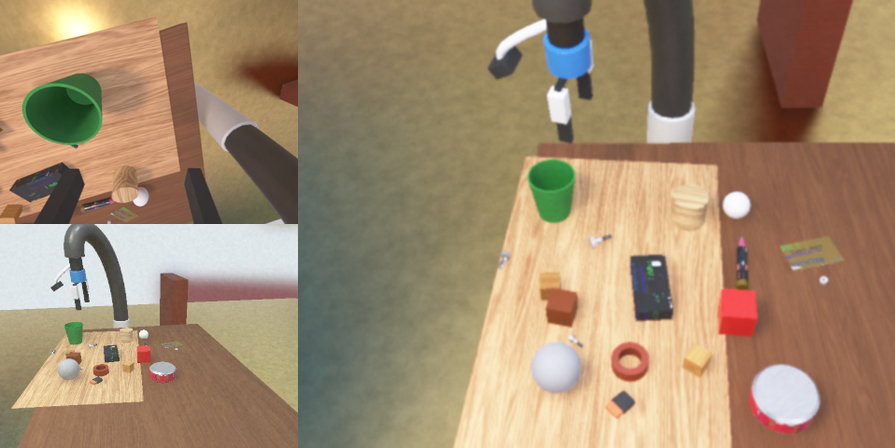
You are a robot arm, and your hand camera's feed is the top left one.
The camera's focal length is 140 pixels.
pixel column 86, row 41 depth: 191 millimetres.
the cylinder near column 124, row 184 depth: 286 millimetres.
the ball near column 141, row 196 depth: 346 millimetres.
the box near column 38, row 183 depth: 276 millimetres.
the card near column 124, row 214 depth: 439 millimetres.
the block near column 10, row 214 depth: 314 millimetres.
